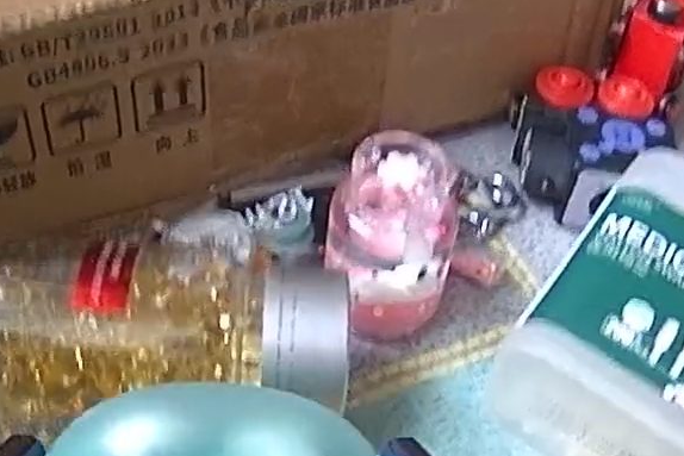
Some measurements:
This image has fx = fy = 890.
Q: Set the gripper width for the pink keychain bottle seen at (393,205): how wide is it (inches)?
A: Roughly 1.3 in.
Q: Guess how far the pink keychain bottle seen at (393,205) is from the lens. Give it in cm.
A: Roughly 21.3 cm.
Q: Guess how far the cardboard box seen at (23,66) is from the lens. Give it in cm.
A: Close to 21.2 cm.
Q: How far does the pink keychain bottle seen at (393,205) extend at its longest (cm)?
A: Maybe 5.5 cm.
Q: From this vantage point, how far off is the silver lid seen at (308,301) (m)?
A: Its depth is about 0.196 m.
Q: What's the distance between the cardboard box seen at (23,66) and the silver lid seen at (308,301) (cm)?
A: Somewhere around 9.0 cm.
